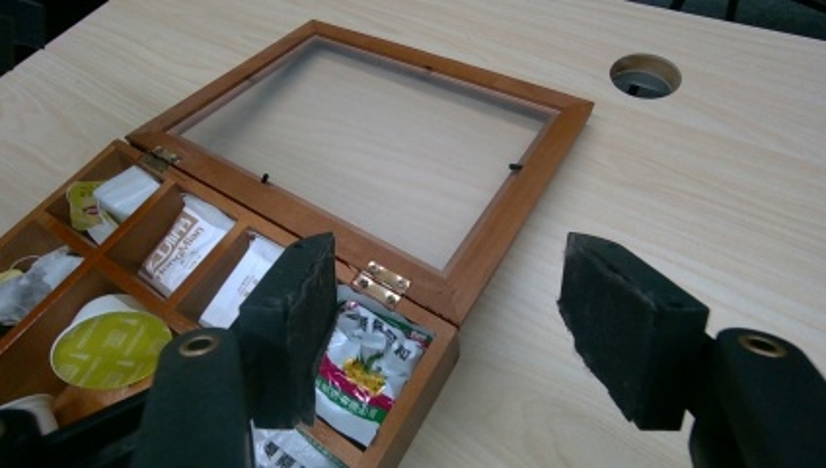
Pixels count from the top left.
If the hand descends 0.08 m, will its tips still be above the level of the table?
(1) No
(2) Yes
(2)
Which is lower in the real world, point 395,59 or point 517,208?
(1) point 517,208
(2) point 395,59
(2)
